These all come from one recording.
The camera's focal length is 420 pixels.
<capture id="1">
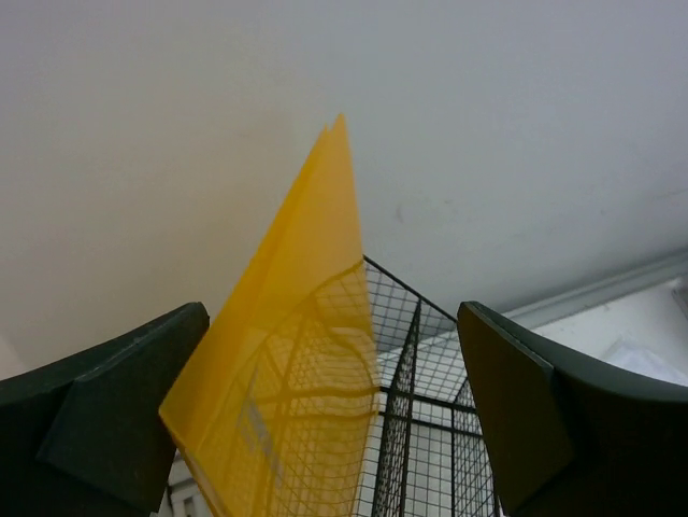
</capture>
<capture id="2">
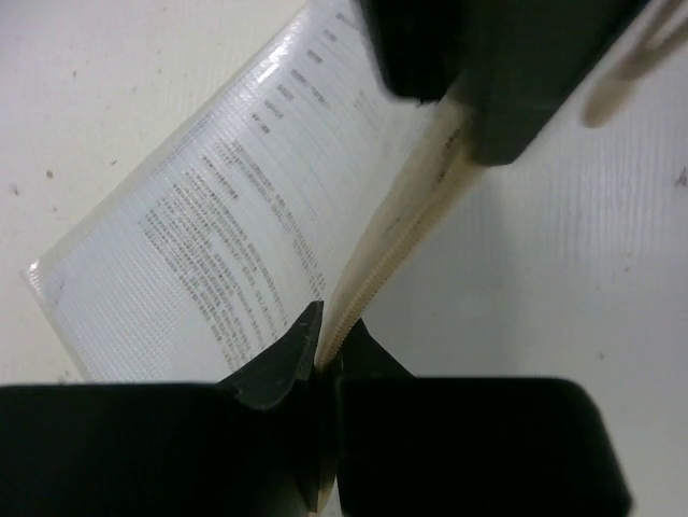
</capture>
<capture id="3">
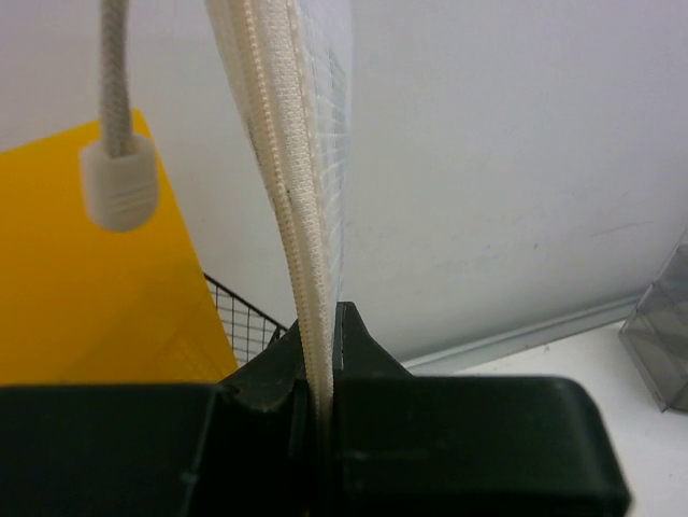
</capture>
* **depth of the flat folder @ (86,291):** 213 millimetres.
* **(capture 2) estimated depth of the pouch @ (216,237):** 248 millimetres.
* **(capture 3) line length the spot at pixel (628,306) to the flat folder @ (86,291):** 915 millimetres.
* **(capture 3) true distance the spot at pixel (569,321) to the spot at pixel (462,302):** 263 millimetres.
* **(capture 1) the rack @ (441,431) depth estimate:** 490 millimetres.
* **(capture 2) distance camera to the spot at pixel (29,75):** 284 millimetres.
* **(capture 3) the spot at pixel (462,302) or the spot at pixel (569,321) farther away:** The spot at pixel (569,321).
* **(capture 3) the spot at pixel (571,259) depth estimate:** 692 millimetres.
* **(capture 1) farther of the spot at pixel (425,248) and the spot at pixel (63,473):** The spot at pixel (425,248).
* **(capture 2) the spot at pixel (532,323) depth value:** 216 millimetres.
